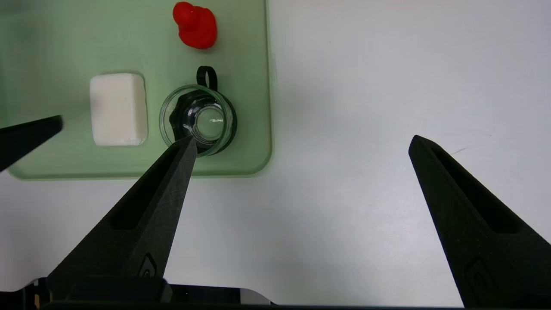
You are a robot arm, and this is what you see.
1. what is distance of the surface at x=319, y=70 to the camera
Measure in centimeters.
31.7 centimeters
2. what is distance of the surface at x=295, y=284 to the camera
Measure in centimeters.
33.6 centimeters
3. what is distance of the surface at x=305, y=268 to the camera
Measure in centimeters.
33.2 centimeters
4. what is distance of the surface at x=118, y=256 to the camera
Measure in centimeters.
6.3 centimeters
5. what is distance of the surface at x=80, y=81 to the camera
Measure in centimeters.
36.5 centimeters
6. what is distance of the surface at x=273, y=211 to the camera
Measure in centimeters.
33.5 centimeters
